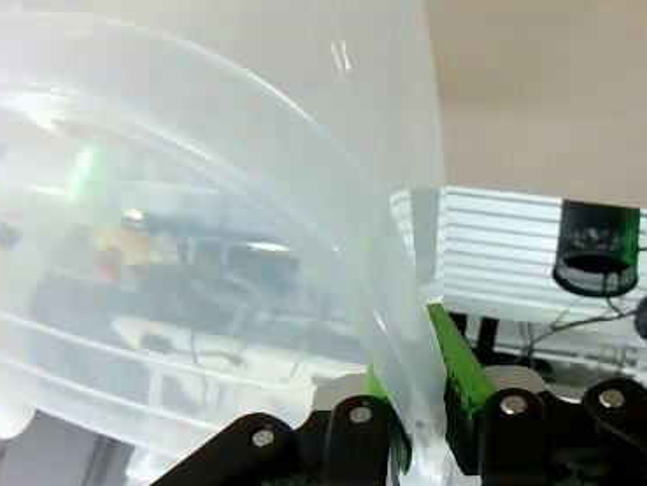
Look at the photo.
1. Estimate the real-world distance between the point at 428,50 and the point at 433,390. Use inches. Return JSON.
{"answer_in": 9}
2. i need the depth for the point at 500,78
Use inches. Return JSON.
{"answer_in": 12}
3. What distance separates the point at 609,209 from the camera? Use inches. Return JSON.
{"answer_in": 21}
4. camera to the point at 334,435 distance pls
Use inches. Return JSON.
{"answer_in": 4}
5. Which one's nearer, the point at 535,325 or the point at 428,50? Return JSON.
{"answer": "point at 428,50"}
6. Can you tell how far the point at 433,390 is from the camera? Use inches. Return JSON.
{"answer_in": 5}
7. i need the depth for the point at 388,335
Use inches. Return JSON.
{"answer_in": 5}
